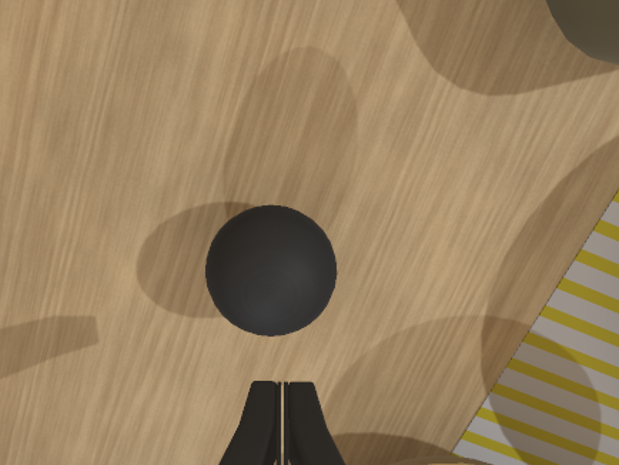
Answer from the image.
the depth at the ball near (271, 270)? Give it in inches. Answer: 7.3 in
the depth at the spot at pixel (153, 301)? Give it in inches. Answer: 9.0 in
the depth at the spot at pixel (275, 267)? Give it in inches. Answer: 7.3 in
